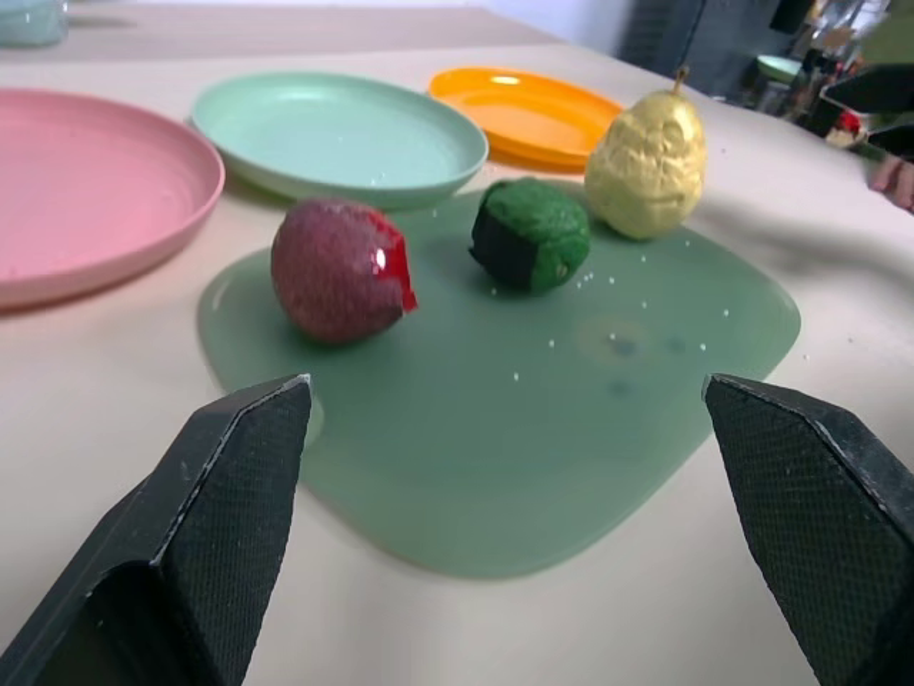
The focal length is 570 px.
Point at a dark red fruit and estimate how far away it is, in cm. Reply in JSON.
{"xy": [337, 260], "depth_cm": 20.6}
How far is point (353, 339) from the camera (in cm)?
22.4
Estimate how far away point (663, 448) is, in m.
0.23
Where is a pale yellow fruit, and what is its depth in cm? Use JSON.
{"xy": [646, 167], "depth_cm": 32.3}
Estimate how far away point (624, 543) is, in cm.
18.9
